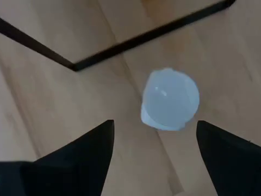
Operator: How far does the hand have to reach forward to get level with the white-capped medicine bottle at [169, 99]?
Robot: 16 millimeters
